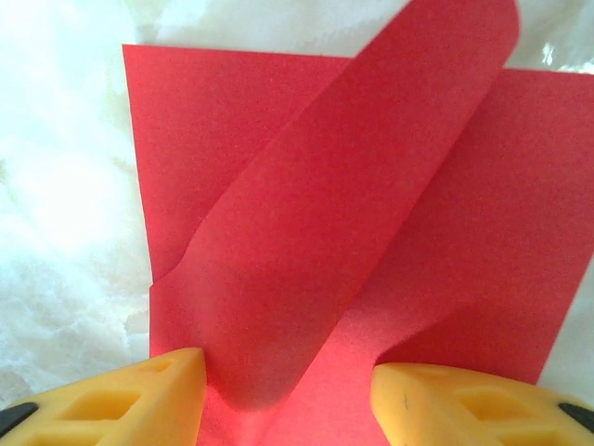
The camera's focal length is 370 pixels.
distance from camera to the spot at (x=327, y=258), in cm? About 7.3 cm
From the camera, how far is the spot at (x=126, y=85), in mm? About 76 mm
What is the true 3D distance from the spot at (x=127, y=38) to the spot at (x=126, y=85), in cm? About 0.9 cm
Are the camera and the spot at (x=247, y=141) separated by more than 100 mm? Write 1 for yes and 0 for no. 0
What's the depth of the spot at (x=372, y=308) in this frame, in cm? About 7.7 cm
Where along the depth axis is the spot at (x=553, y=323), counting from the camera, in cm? About 6.7 cm
